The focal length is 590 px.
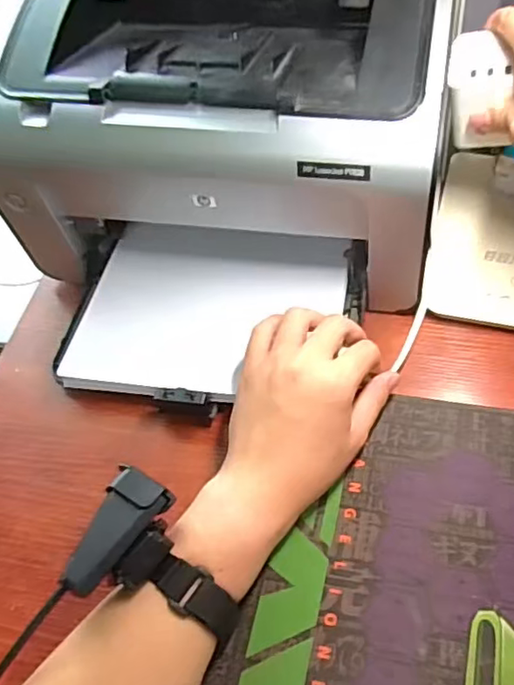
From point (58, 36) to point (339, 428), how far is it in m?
0.36

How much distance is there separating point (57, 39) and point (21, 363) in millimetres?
250

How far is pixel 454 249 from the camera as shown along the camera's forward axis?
51.2 centimetres

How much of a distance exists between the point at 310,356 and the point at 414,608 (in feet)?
0.59

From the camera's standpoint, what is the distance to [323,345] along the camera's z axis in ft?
1.34

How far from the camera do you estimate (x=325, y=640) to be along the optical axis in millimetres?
355

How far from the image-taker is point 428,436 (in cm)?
42.5

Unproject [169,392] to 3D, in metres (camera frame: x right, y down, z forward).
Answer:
(-0.063, 0.040, 0.457)

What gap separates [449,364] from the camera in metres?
0.47

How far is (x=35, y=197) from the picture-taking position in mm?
502

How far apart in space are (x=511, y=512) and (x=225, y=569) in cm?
20.1

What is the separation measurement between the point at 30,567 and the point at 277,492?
18.7 centimetres

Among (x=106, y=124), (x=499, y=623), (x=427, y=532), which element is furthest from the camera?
(x=106, y=124)

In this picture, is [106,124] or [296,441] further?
[106,124]

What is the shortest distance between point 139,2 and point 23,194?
17.5cm

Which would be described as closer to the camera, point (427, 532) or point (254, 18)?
point (427, 532)

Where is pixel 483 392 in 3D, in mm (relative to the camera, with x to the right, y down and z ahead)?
(185, 41, 449)

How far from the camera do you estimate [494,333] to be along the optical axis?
0.47 m

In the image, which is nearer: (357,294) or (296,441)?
(296,441)

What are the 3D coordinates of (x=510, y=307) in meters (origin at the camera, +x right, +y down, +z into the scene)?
(0.215, -0.029, 0.474)

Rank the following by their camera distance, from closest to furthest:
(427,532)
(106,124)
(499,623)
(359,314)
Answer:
(499,623) < (427,532) < (106,124) < (359,314)

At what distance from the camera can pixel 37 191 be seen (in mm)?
495

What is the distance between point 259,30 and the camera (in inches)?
18.85
